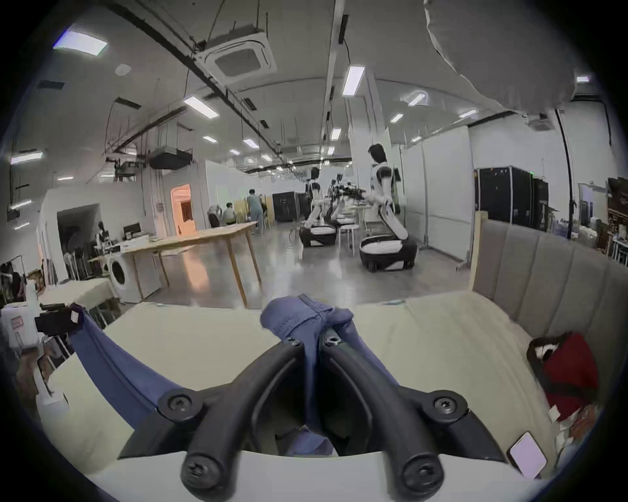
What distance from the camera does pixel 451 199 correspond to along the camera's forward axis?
1.982 m

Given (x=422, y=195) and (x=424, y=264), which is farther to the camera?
(x=422, y=195)

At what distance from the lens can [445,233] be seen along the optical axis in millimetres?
2237

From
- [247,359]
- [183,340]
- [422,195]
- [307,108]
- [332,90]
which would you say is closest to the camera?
[247,359]

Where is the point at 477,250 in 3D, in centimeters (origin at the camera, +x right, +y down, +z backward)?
(75.1, -0.3, -63.5)

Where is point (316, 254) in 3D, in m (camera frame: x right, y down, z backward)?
(0.034, 0.057, -3.195)

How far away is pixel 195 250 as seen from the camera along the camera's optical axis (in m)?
4.882

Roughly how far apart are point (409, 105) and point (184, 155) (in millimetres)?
8722

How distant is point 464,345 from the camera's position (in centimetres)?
40.0

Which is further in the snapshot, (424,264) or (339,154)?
(339,154)

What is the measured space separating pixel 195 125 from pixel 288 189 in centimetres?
510.5

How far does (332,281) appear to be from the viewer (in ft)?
6.843

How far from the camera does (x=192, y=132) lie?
6.004m

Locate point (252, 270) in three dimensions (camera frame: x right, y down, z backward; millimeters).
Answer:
(-966, 302, -2790)

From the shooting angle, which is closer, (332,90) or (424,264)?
(424,264)

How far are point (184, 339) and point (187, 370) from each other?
0.190 meters

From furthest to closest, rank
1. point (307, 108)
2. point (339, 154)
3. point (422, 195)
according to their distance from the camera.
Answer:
point (339, 154)
point (307, 108)
point (422, 195)

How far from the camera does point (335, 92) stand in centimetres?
482.4

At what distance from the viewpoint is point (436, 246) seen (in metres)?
2.491

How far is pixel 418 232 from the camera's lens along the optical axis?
9.721ft

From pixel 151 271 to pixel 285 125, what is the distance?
313.49 inches

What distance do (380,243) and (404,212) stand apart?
184.2 cm

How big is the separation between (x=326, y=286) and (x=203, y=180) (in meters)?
6.283
